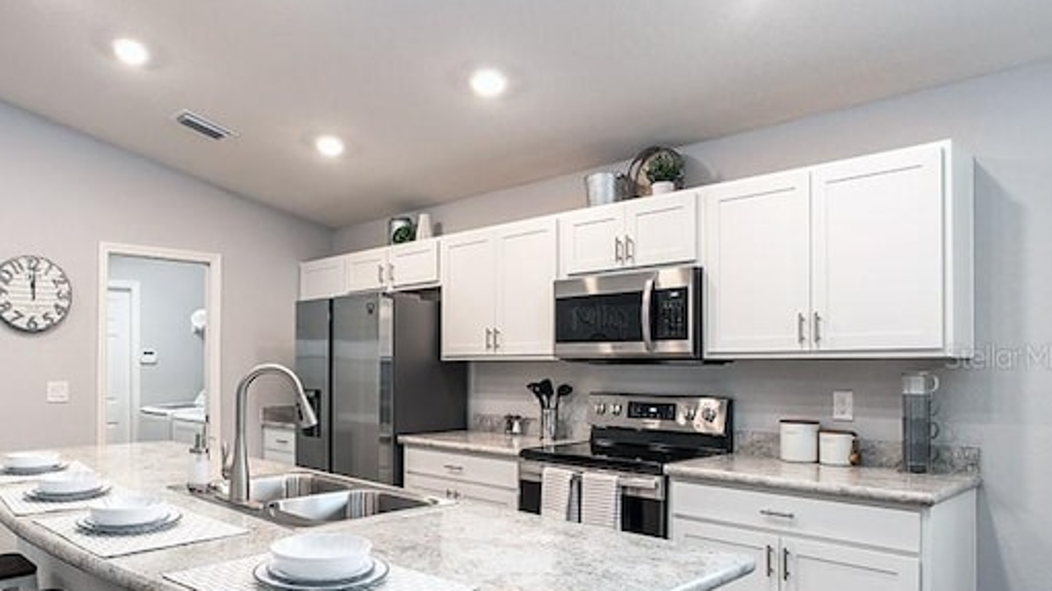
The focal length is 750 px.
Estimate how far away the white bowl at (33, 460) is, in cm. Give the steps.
Opposite edges: (2, 465), (62, 460)
Physical size ≈ 21.3 cm
Size in pixels = √((62 − 2)² + (465 − 460)²) = 60 px
Distance = focal length × physical size / size in pixels = 750 × 21.3 / 60 = 266.2 cm
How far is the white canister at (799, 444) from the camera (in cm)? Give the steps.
Opposite edges: (799, 419), (799, 463)
Physical size ≈ 17.7 cm
Size in pixels = 463 − 419 = 44 px
Distance = focal length × physical size / size in pixels = 750 × 17.7 / 44 = 301.7 cm
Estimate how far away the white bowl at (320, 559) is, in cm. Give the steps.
Opposite edges: (266, 556), (373, 556)
Physical size ≈ 18.0 cm
Size in pixels = 373 − 266 = 107 px
Distance = focal length × physical size / size in pixels = 750 × 18.0 / 107 = 126.2 cm
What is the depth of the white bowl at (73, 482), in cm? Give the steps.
Opposite edges: (36, 490), (98, 475)
Physical size ≈ 18.3 cm
Size in pixels = √((98 − 36)² + (490 − 475)²) = 64 px
Distance = focal length × physical size / size in pixels = 750 × 18.3 / 64 = 214.5 cm
